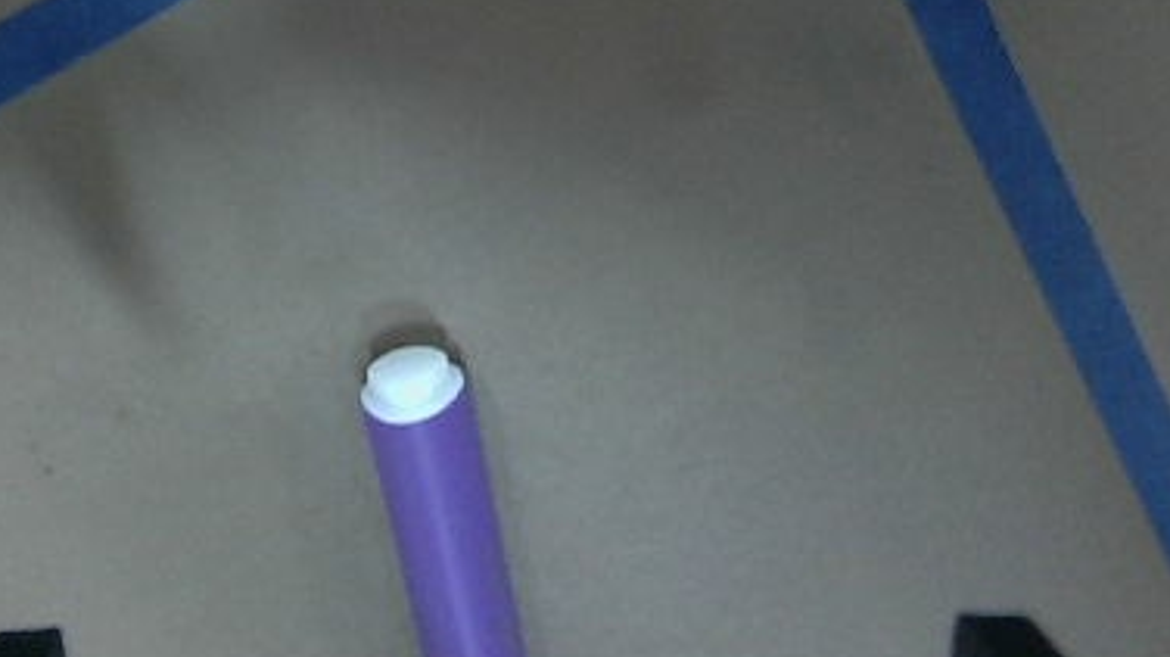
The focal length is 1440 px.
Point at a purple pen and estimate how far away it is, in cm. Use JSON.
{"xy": [418, 409], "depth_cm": 20.4}
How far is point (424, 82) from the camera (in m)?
0.200
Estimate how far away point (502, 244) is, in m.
0.207
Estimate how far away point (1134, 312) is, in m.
0.211
